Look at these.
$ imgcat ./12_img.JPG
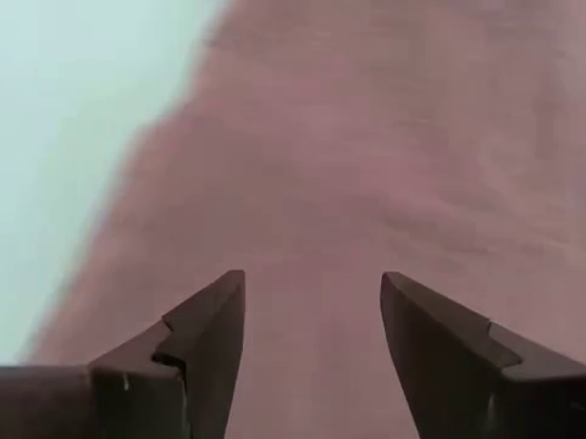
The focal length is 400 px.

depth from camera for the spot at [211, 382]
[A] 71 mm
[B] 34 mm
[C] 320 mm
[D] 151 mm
A

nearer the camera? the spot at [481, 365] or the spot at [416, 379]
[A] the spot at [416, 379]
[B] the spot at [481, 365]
B

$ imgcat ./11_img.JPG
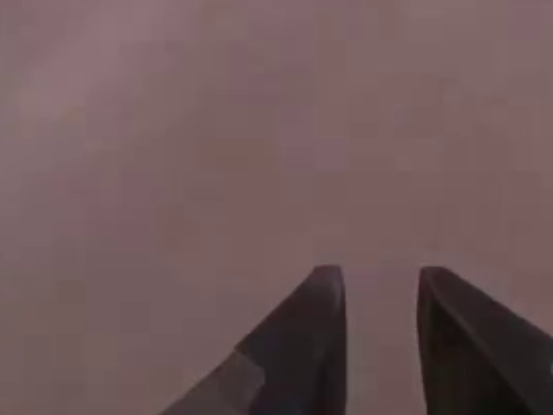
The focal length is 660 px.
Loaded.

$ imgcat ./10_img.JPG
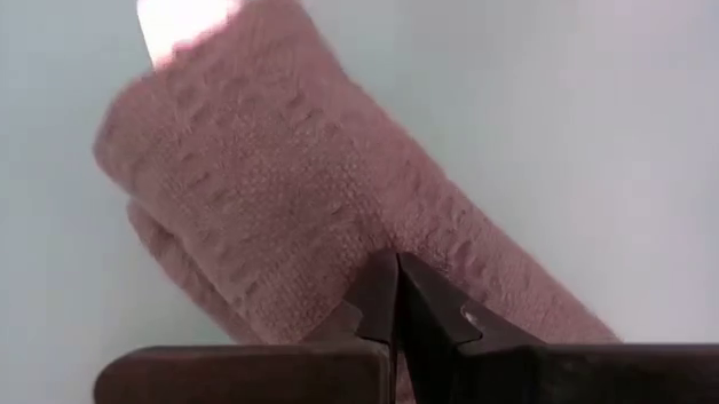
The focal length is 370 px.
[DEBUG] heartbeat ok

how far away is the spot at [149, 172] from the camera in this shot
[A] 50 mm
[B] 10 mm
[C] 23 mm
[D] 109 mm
D

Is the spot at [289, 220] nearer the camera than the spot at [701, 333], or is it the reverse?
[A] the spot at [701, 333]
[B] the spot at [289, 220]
B

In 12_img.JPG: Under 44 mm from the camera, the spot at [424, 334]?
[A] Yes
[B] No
B

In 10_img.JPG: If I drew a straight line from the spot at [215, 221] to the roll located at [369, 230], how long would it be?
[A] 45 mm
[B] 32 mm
A

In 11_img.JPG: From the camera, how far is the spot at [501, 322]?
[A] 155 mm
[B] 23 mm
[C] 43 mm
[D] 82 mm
D

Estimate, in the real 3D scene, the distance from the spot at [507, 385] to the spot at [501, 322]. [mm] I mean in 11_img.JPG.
17 mm

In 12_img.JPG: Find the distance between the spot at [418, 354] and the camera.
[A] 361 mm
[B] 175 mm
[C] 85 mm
C

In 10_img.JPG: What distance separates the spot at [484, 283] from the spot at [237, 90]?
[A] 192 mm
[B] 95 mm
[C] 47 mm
B

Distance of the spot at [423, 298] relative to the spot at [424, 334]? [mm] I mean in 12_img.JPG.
9 mm

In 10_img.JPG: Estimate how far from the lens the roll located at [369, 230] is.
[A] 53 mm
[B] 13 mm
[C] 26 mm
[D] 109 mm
D

